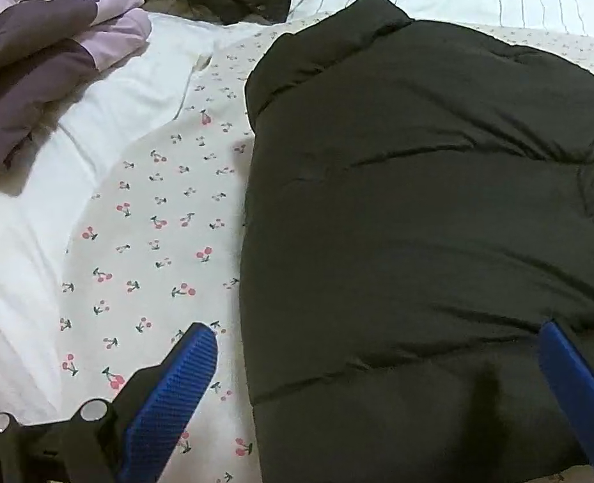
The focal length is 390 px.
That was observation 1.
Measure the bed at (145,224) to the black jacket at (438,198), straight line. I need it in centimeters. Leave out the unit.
26.2

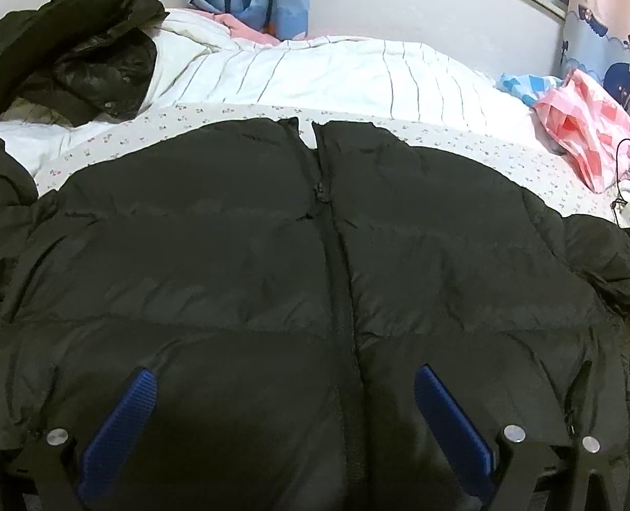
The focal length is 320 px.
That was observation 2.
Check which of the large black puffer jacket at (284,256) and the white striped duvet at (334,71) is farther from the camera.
white striped duvet

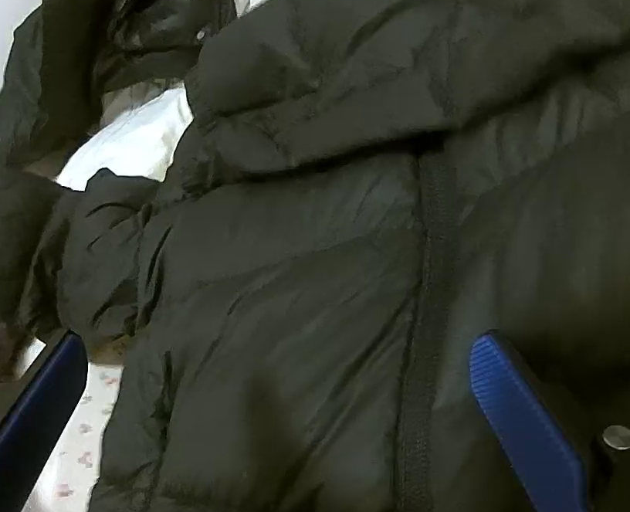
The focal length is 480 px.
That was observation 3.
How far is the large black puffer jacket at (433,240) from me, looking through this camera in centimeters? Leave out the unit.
16.5

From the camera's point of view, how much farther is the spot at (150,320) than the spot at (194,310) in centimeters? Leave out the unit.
4.1

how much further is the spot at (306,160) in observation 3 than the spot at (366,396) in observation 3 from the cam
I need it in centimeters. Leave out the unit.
7.7

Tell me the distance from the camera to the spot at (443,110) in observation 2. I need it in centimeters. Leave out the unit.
53.8

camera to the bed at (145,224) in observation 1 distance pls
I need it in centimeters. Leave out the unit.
33.7

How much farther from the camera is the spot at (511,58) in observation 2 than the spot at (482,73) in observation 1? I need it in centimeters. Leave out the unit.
55.5

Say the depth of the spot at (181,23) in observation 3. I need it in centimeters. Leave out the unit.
57.4

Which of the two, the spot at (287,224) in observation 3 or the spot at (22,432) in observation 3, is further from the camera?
spot at (287,224) in observation 3

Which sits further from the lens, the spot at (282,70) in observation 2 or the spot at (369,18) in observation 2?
spot at (369,18) in observation 2

